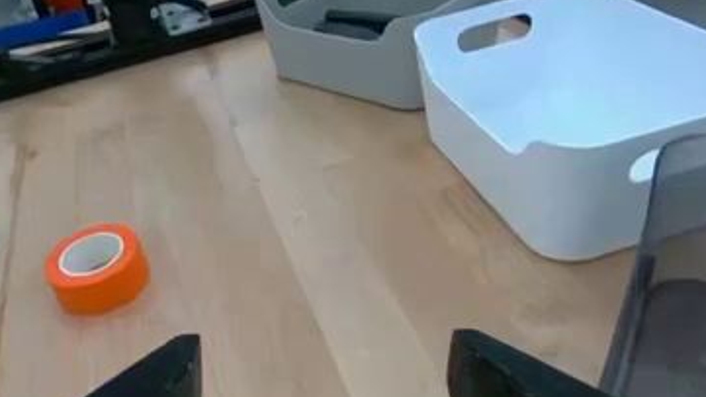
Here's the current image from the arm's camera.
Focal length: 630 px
Toward the white bin seen at x=558, y=106: must the orange tape roll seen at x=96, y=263 shift left or right in the frame?
Answer:
right
Is the orange tape roll narrow enough for the jaws at an opening of 0.1 m? Return a boolean.
Answer:
true
Is the white bin seen at x=558, y=106 down or up from the orange tape roll, going by the image?
Answer:
up
